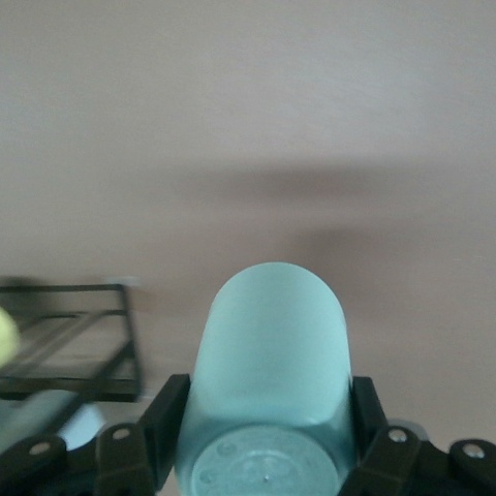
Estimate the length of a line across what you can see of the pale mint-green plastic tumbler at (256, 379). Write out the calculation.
True size ≈ 5.7 cm
Edges: (193, 379), (349, 379)
Size in the image = 349 - 193 = 156 px
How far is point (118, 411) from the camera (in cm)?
44.6
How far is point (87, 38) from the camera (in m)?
0.339
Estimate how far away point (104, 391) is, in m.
0.431
